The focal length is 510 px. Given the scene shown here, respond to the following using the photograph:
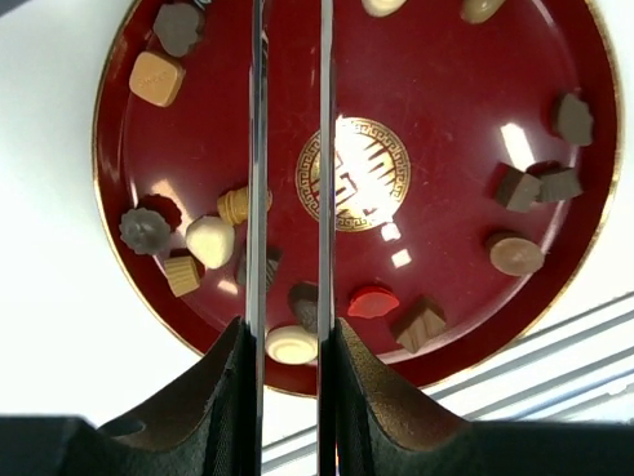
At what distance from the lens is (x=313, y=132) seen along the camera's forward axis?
0.307 meters

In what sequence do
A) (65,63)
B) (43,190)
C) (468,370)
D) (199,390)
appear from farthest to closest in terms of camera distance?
(468,370) > (43,190) > (65,63) > (199,390)

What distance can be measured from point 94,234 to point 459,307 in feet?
0.816

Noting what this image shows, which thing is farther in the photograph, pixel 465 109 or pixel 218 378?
pixel 465 109

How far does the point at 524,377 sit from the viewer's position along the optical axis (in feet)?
1.229

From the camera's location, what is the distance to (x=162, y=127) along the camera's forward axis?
0.992 ft

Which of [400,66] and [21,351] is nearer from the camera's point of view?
[400,66]

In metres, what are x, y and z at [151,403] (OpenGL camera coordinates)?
(-0.028, -0.028, -0.084)

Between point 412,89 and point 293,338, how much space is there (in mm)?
174

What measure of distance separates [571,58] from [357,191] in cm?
14.1

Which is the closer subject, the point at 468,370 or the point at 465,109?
the point at 465,109

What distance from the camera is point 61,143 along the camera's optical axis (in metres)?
0.307

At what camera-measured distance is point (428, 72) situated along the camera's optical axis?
298mm

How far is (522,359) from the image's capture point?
0.369 metres

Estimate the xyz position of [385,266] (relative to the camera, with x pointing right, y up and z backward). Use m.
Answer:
(0.045, -0.019, -0.337)

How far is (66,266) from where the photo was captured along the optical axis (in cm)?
33.3

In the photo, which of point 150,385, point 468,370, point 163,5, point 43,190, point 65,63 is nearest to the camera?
point 163,5

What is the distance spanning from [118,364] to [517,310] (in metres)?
0.283

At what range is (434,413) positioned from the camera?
80mm

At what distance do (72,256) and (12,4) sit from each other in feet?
0.491

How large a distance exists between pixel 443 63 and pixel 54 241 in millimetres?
267

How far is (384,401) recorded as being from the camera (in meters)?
0.085

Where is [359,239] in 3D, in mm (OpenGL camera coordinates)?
(27, -1, -330)
